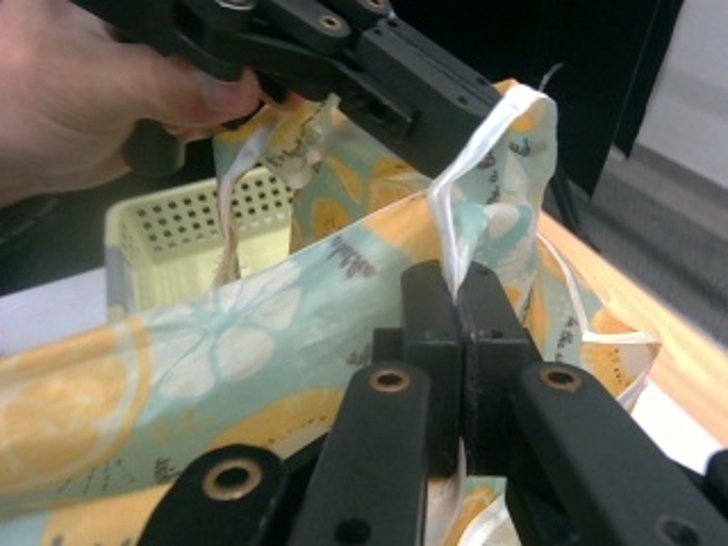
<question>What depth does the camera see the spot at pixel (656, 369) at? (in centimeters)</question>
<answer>Looks like 43.7 cm.</answer>
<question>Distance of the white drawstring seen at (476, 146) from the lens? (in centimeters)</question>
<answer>Its depth is about 9.6 cm.</answer>
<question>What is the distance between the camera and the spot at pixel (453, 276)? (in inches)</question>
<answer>It's 3.9 in away.</answer>
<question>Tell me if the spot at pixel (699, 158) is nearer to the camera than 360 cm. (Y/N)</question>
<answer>Y</answer>
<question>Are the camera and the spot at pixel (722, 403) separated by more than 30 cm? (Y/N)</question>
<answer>Y</answer>
